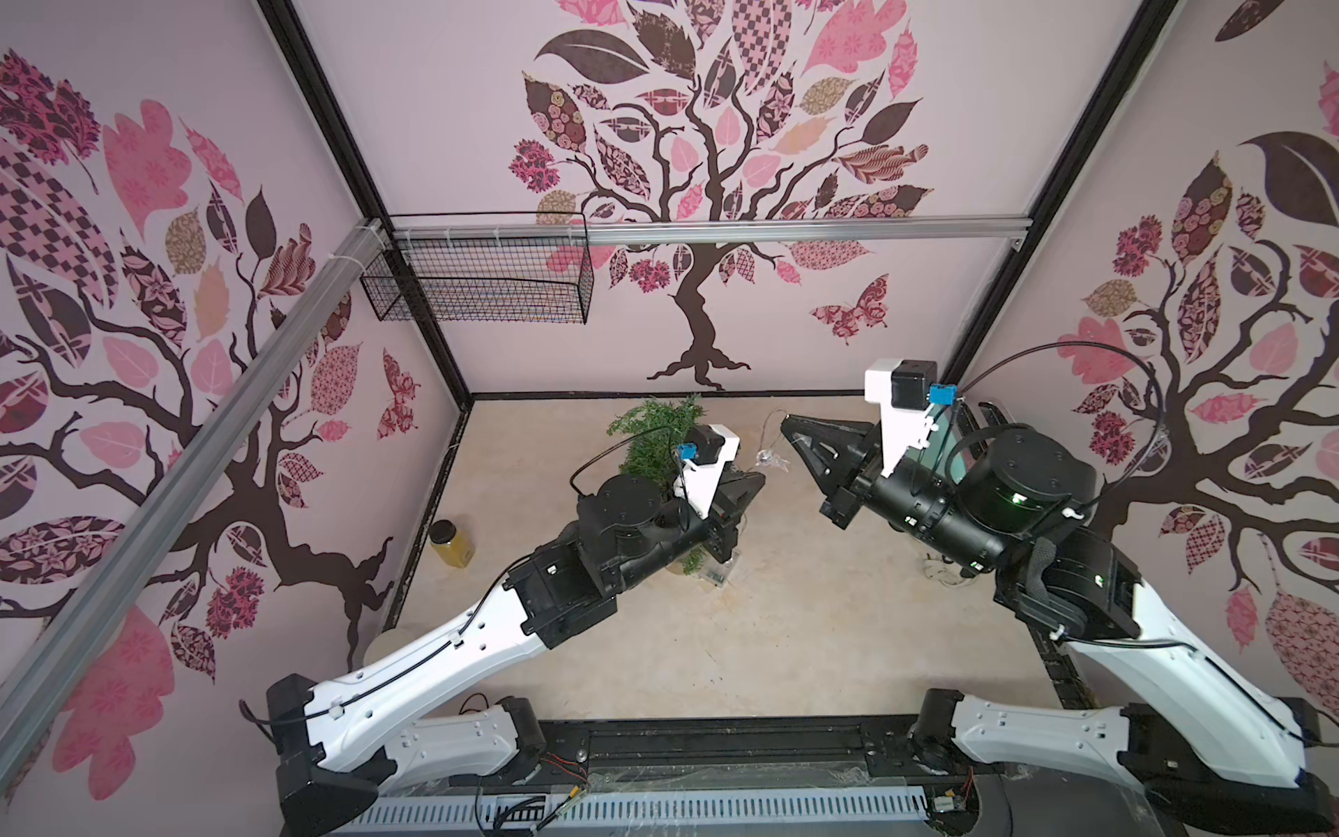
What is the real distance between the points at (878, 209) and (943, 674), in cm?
82.9
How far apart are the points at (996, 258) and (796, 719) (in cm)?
96.0
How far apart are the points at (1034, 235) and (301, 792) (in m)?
1.270
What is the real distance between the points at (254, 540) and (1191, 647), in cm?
99.3
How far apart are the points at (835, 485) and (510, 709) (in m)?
0.513
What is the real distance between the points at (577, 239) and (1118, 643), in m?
0.922
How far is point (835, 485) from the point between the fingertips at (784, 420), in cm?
7.7
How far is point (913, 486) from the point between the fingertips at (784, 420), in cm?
12.9
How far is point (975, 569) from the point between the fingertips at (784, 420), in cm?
20.1
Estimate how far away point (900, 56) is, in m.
0.759
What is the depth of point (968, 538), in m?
0.400
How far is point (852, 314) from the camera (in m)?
1.141
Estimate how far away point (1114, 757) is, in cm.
48.4
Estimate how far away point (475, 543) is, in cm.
99.7
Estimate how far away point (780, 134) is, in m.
0.842
